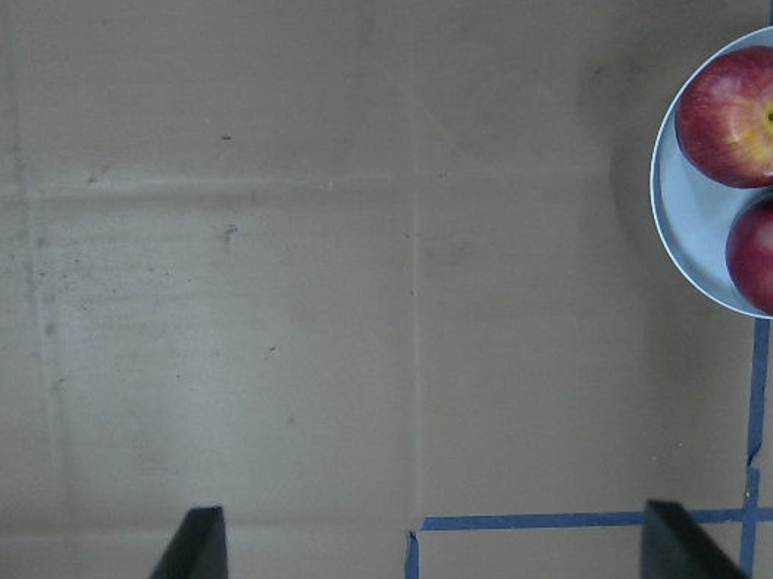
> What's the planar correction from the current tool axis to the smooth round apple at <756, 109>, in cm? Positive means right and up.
(18.8, 12.6)
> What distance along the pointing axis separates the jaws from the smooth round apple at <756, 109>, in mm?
220
